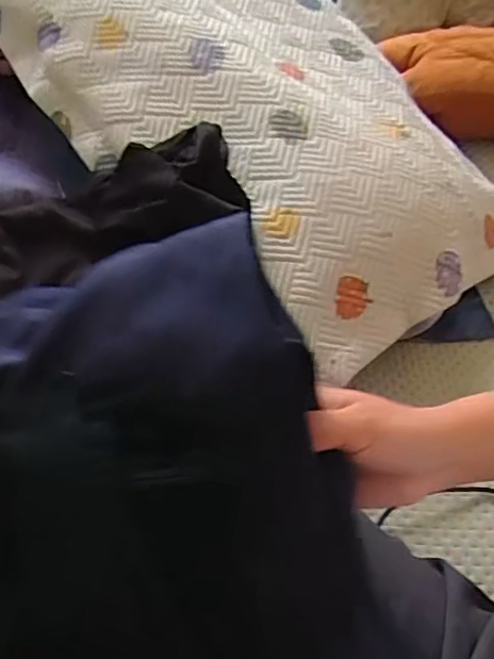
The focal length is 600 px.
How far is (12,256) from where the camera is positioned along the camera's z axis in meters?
0.71

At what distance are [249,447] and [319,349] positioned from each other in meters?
0.35

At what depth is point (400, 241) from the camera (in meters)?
0.64

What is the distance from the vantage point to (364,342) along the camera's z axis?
616 mm

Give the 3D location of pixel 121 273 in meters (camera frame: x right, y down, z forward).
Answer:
(-0.056, -0.024, 0.273)

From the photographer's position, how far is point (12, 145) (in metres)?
0.82

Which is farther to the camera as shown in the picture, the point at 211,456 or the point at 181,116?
the point at 181,116

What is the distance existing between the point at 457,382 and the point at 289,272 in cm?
24.0

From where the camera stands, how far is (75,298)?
0.27 metres

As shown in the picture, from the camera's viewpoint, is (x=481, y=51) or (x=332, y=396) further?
(x=481, y=51)

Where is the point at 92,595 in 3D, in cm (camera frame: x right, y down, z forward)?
(-6.4, 11.1, 23.2)

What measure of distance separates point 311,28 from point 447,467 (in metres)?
0.69

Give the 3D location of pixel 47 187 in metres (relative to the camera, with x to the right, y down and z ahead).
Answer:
(-0.247, -0.169, 0.761)

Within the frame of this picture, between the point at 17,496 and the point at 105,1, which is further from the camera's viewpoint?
the point at 105,1

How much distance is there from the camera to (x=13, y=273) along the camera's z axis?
27.46 inches

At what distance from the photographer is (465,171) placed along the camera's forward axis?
0.74 m

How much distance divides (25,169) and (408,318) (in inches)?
19.98

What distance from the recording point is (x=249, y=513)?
0.25m

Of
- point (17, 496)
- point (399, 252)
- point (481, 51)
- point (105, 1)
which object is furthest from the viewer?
point (481, 51)

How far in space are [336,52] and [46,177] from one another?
1.270 feet

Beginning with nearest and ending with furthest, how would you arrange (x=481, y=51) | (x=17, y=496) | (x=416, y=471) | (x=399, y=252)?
1. (x=17, y=496)
2. (x=416, y=471)
3. (x=399, y=252)
4. (x=481, y=51)

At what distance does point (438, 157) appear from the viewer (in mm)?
717

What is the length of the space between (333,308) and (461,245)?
0.17 meters
